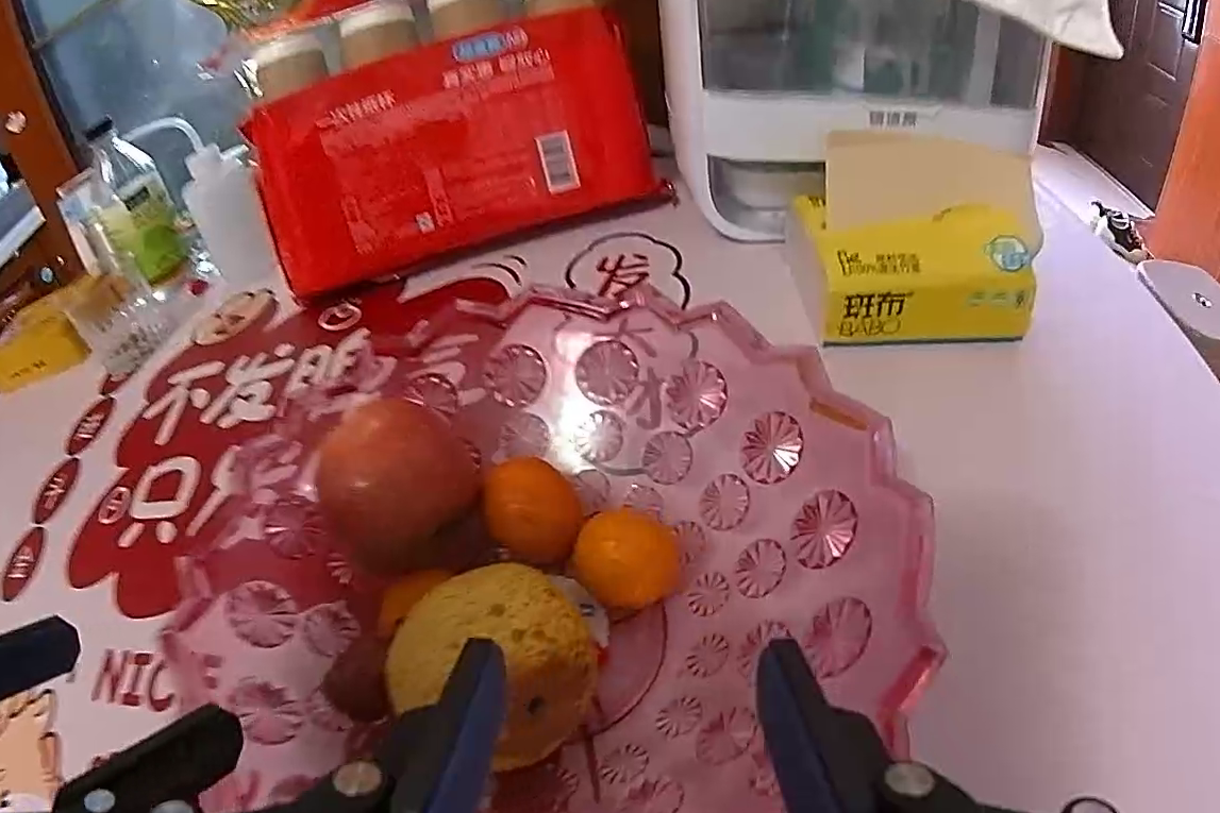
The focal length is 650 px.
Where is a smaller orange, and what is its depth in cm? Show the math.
Location: (530, 504)
Edges: (482, 511), (582, 511)
Apparent span = 582 − 482 = 100 px
Actual span ≈ 3.9 cm
Distance from the camera = focal length × actual span ÷ apparent span = 650 × 3.9 ÷ 100 = 25.4 cm
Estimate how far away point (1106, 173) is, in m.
2.049
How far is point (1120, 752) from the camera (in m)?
0.193
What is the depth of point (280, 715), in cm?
20.2
